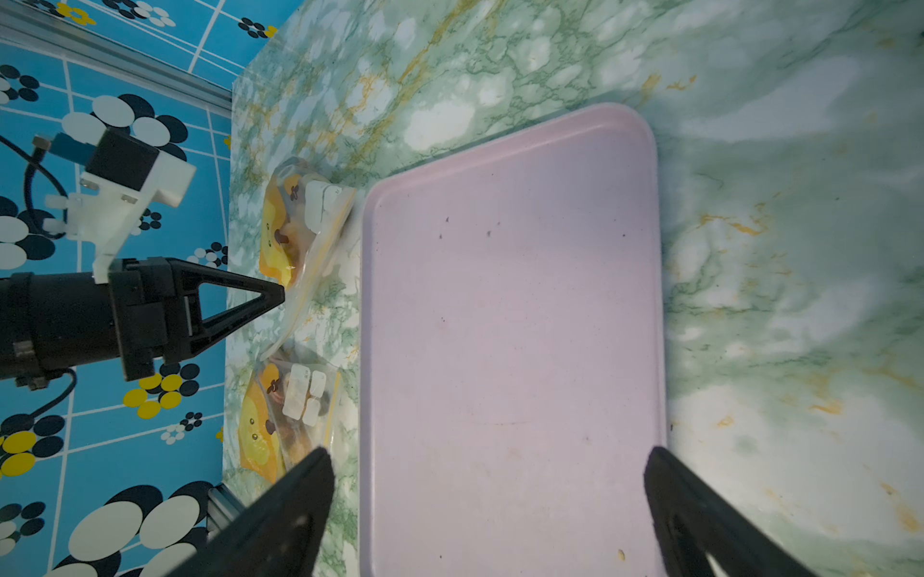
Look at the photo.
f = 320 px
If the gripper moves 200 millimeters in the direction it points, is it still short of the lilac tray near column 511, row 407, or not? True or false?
false
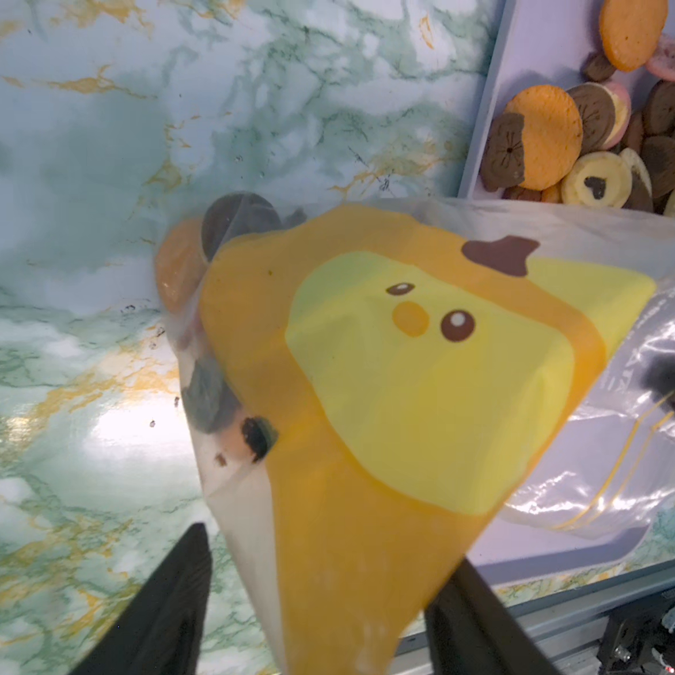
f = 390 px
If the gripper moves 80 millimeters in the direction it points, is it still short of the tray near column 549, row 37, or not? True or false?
true
